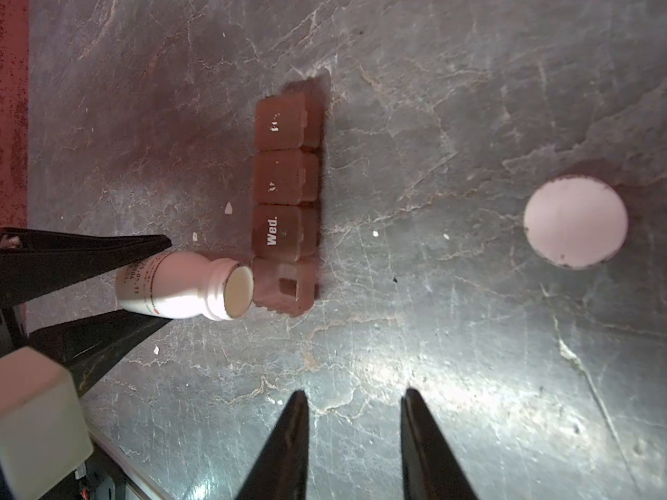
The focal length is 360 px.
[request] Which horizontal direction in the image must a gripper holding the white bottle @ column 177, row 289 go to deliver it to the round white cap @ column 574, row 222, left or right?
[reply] Right.
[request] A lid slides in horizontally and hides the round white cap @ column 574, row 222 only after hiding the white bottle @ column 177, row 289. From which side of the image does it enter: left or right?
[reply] Left.
